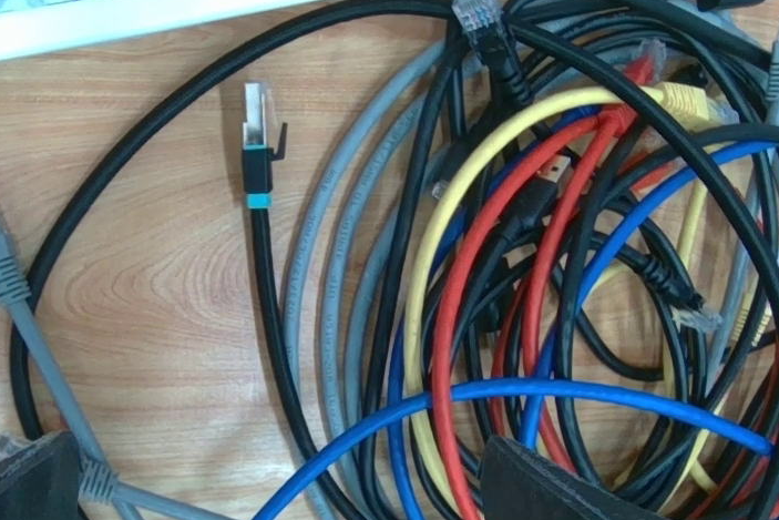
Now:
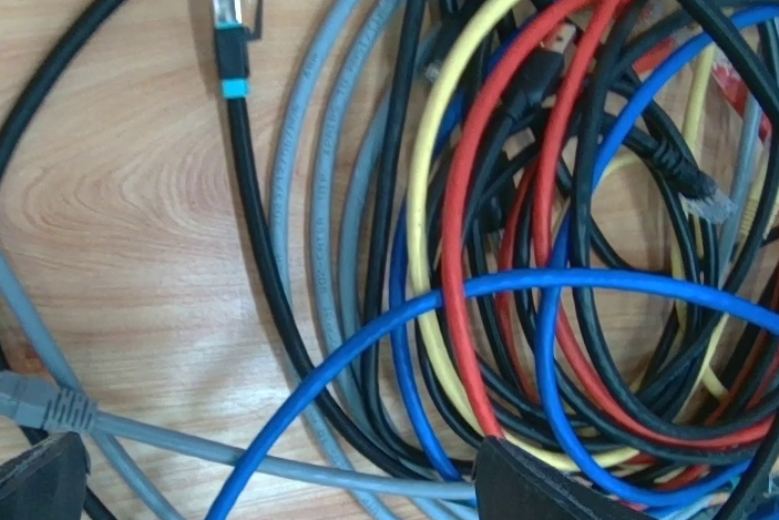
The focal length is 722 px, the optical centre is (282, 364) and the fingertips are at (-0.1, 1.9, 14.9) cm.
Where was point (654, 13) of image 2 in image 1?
[654, 139]
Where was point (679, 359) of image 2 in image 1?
[663, 457]
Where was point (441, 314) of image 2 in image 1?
[431, 414]
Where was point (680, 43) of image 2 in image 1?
[681, 166]
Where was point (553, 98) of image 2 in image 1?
[548, 218]
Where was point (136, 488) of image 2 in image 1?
out of view
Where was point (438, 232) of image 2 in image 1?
[432, 339]
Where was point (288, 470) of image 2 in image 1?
out of view
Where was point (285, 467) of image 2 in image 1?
out of view
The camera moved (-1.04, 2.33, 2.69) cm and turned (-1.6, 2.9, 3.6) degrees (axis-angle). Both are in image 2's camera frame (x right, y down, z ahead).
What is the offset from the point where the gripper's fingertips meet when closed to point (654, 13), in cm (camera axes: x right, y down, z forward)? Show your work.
Same point in image 1: (654, 139)
Lens distortion: small
With the camera's turn undone = (654, 139) rotated by (1.6, -2.9, -3.6) degrees = (597, 101)
Shift in y = 101 - 13 = 88 px
Pixels from centre = 101 - 364 = -263 px
Depth = (focal length * move down - pixels from centre * move ahead) / shift = (722 * 2.33 - (-263) * 2.69) / 88 = (1682.26 - (-707.47)) / 88 = 2389.73 / 88 = 27.2 cm
Right of the camera ~ 14.2 cm
Down from the camera ~ -13.4 cm
Offset = (right, down, depth) - fingertips = (14.2, -13.4, 27.2) - (-0.1, 1.9, 14.9) = (14.3, -15.3, 12.3) cm
Between the fingers? no
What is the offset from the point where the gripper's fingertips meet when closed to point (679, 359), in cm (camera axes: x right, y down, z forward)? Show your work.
Same point in image 1: (663, 457)
Lens distortion: small
With the camera's turn undone = (663, 457) rotated by (1.6, -2.9, -3.6) degrees = (621, 412)
Shift in x = 621 - 679 = -58 px
Pixels from centre = 621 - 282 = 339 px
Depth = (focal length * move right - pixels from centre * move ahead) / shift = (722 * (-1.04) - 339 * 2.69) / (-58) = (-750.88 - 911.91) / (-58) = -1662.79 / (-58) = 28.7 cm
Right of the camera ~ 16.0 cm
Down from the camera ~ -0.2 cm
Offset = (right, down, depth) - fingertips = (16.0, -0.2, 28.7) - (-0.1, 1.9, 14.9) = (16.1, -2.1, 13.8) cm
Between the fingers? no
